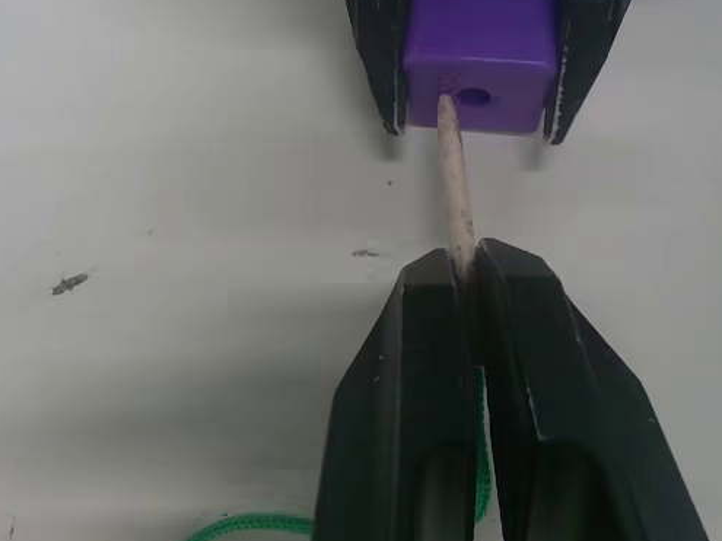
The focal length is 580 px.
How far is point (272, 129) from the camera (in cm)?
13.1
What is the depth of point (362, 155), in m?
0.129
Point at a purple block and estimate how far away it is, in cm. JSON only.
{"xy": [480, 45], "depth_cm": 10.2}
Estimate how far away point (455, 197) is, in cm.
10.2
